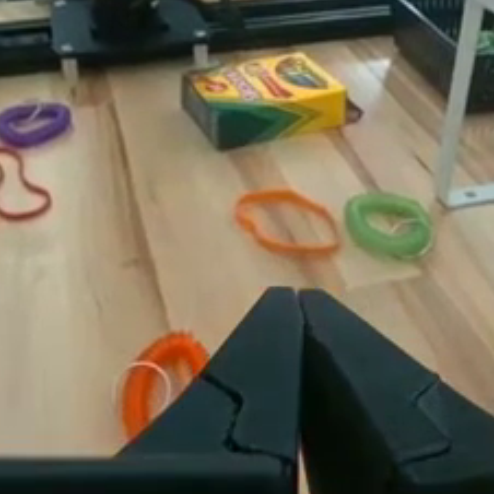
the yellow-and-green crayon box at column 256, row 101 maximum length: 4.1 in
depth at the yellow-and-green crayon box at column 256, row 101: 18.6 in
